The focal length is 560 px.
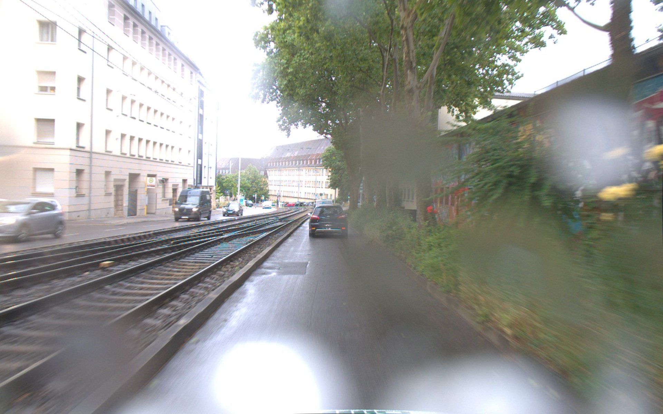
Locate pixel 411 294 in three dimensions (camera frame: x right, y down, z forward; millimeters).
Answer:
(1233, 1429, 9210)

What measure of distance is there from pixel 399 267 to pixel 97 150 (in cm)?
3244

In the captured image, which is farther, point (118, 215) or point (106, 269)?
point (118, 215)

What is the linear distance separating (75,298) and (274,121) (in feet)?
171

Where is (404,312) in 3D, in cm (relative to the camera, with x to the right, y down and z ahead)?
(92, 142, 761)

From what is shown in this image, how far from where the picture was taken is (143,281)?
10.7 meters

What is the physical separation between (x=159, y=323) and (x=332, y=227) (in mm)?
18371

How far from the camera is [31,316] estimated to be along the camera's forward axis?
7.16 m

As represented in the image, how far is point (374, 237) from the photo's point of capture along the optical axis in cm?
2161

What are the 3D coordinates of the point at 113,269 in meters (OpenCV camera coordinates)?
(-4.86, 1.36, 12.11)

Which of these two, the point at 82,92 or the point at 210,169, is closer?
the point at 82,92

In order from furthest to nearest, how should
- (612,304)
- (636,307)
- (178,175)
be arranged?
(178,175) > (612,304) > (636,307)

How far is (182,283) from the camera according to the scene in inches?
389

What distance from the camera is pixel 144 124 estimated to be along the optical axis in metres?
49.3

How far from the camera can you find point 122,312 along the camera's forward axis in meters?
7.04

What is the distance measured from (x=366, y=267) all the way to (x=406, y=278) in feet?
7.39

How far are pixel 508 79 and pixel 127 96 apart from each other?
31218 millimetres

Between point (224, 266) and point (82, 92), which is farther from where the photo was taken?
point (82, 92)

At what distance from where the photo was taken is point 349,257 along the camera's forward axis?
15.6 metres

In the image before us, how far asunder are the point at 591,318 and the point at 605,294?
43 cm

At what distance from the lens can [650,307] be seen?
390cm

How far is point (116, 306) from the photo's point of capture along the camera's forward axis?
27.3 feet

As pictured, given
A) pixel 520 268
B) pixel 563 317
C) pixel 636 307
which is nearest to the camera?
pixel 636 307
